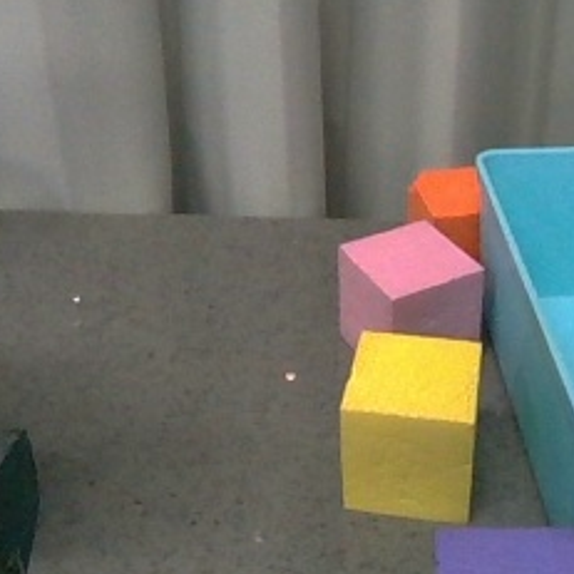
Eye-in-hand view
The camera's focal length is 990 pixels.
Give an estimate of the overall length of the yellow cube. No need to be exact.
3 in
How wide is the yellow cube where the fingers would close on it? No need to be exact.
2 in
If I'm looking through this camera, how far away is the yellow cube? No need to be exact.
17 in
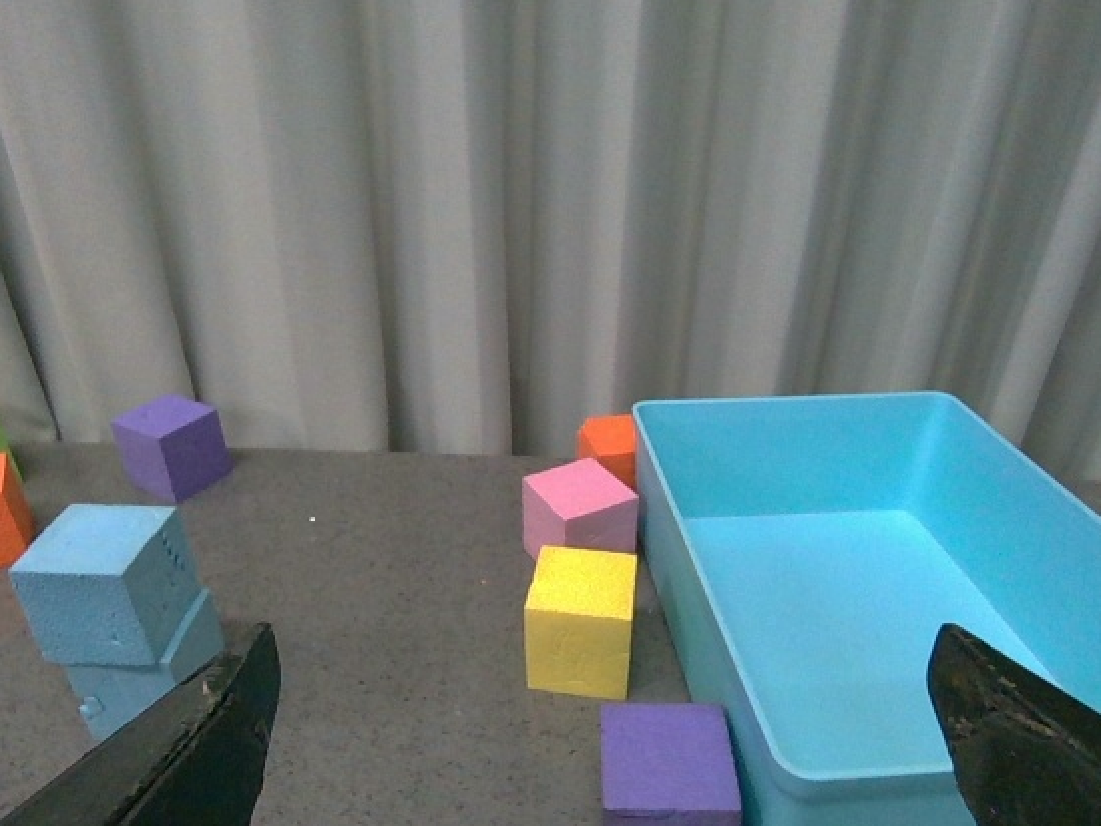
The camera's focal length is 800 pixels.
If I'm looking through this camera, how far away is the yellow cube? No need to be exact.
17 in
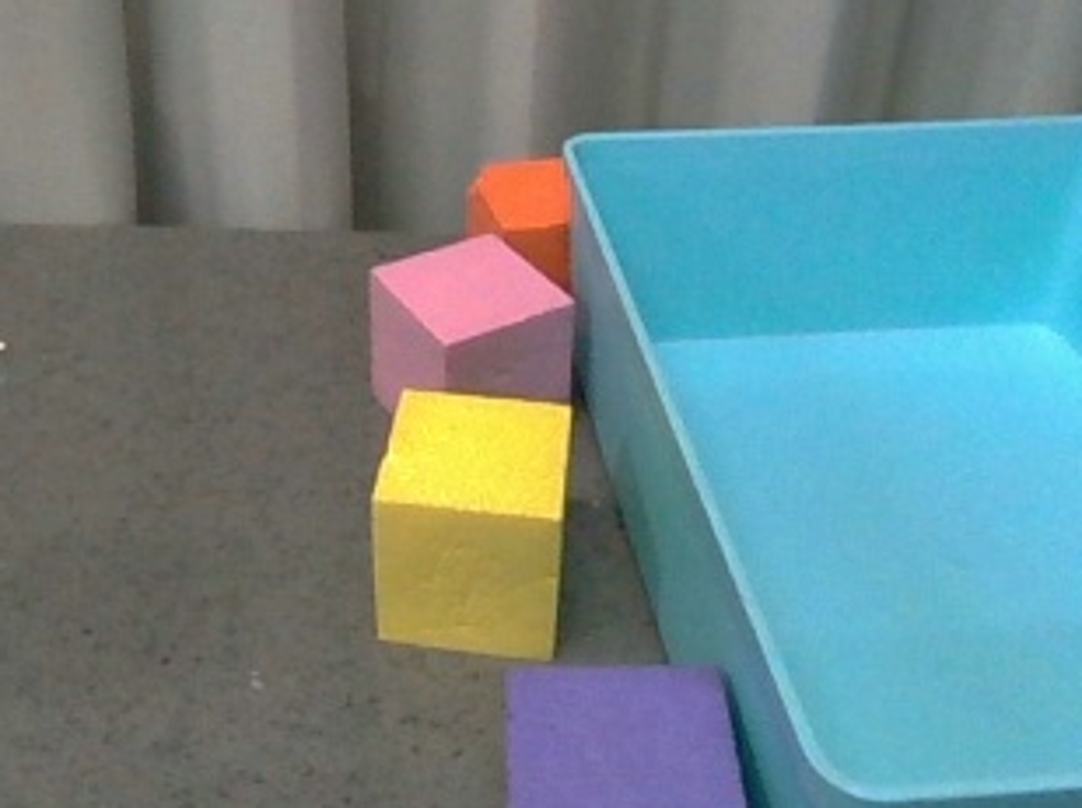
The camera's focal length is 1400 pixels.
If I'm looking through this camera, how far away is the turquoise bin? No need to be exact.
23 in
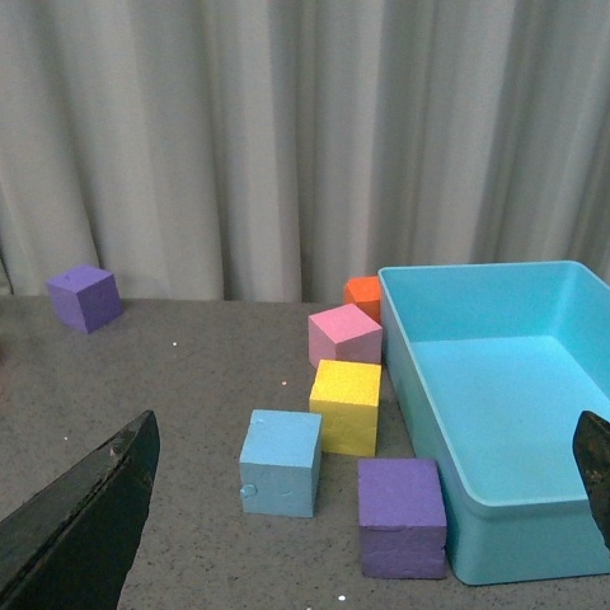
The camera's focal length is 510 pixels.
If I'm looking through this camera, how far away is the turquoise bin? No need to be exact.
23 in
